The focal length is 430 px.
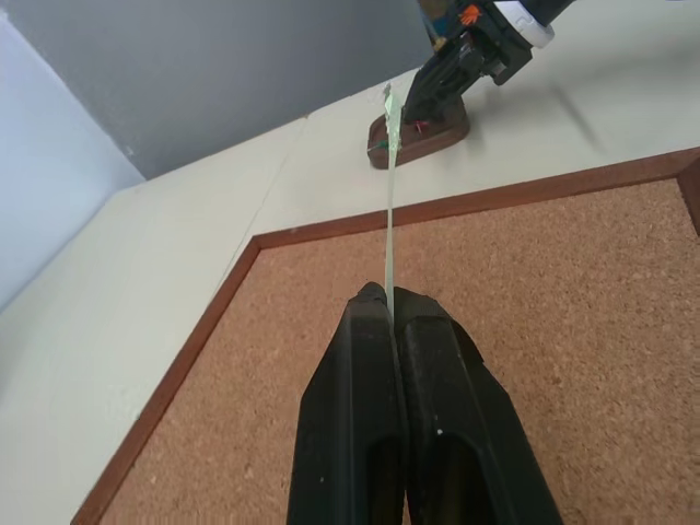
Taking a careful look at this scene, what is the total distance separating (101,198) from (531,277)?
0.739 meters

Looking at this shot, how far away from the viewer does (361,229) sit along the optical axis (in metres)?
0.283

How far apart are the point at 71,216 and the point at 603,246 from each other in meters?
0.738

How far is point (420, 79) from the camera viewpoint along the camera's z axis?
0.309 meters

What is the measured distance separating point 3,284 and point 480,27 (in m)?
0.661

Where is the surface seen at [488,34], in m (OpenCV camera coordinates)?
(0.084, -0.141, 0.260)

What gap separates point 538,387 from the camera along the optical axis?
0.155 meters

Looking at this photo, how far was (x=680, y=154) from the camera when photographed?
7.63 inches

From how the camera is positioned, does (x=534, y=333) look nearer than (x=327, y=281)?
Yes

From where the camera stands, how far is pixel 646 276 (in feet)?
0.553

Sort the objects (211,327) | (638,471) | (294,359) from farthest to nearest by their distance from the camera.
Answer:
1. (211,327)
2. (294,359)
3. (638,471)

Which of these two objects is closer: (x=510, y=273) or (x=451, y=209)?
(x=510, y=273)

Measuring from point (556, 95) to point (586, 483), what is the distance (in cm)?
26.7

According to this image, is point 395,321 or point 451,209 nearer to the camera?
point 395,321

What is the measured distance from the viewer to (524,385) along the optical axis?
158 mm

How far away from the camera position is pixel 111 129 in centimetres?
75.3

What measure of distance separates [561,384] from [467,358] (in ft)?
0.345

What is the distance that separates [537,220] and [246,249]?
8.17 inches

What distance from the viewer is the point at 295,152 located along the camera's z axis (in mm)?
469

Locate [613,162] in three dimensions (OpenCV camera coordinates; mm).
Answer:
(140, -55, 228)

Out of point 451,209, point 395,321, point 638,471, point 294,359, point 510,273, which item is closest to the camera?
point 395,321

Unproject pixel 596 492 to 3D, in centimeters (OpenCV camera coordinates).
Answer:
(7.2, 6.7, 12.6)

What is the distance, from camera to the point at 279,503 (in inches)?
6.62
